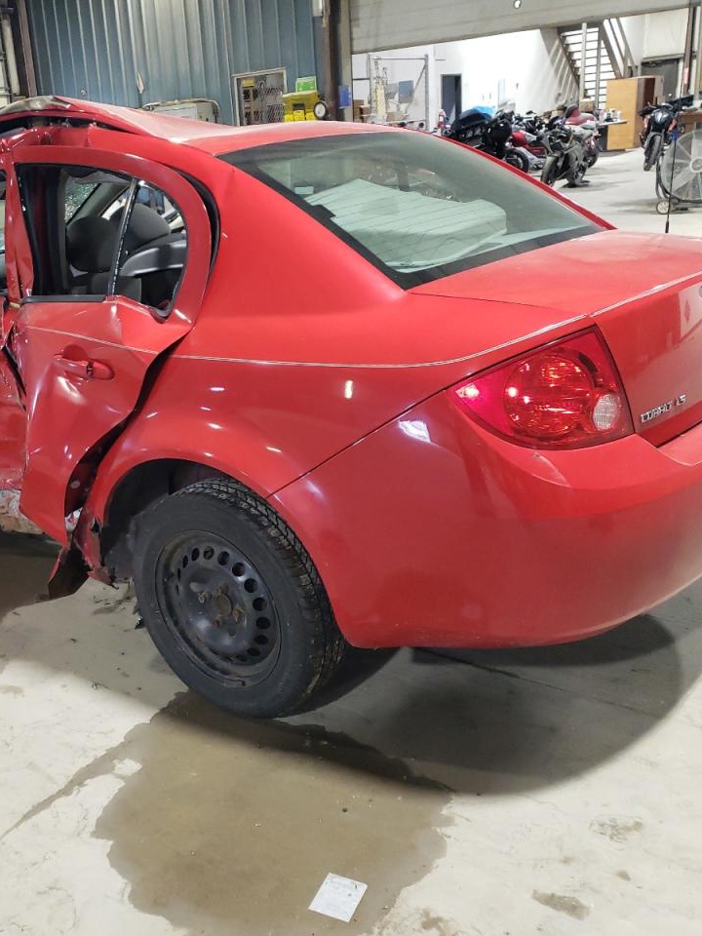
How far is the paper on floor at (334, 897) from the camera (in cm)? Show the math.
Edges: (347, 877), (327, 917)
Real size ≈ 8.9 cm
Size in pixels = sqrt((347 - 327)^2 + (917 - 877)^2) = 45 px
Focal length ≈ 950 px
Depth = focal length * real size / size in pixels = 950 * 8.9 / 45 = 187.9 cm
